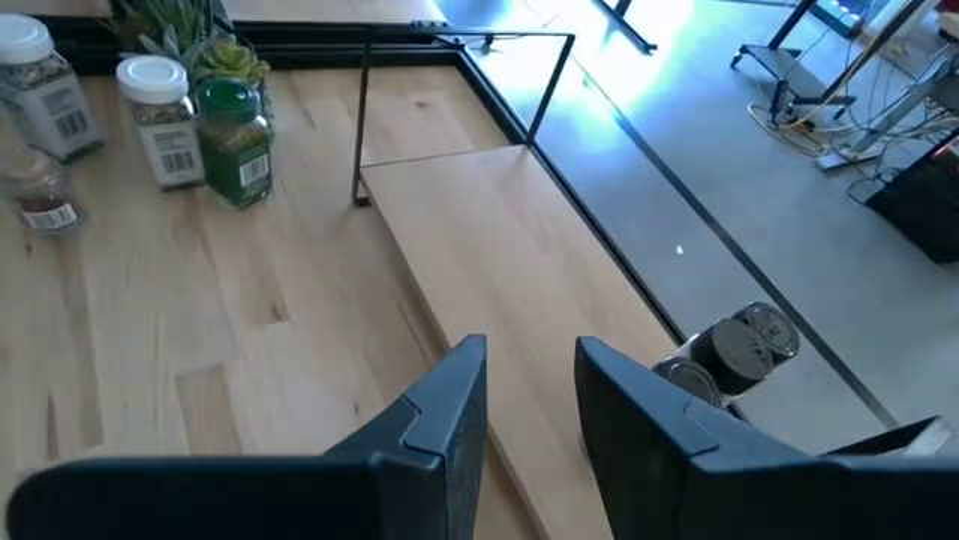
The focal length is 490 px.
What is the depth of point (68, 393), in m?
0.320
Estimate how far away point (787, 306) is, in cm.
187.2
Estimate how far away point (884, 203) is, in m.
2.525
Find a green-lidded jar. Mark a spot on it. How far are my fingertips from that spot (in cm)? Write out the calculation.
Where the fingertips would meet: pixel (535, 353), depth ≈ 10.9 cm
Green-lidded jar: pixel (231, 126), depth ≈ 38.2 cm
Ahead = object depth − fingertip depth = 38.2 − 10.9 = 27.3 cm
Right of the fingertips ≈ -21.5 cm
Down from the fingertips ≈ -13.3 cm
Straight-line distance = √(ahead² + right² + down²) = √(27.3² + (-21.5)² + (-13.3)²) = 37.2 cm
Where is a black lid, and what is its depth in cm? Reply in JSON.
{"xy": [730, 351], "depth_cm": 29.8}
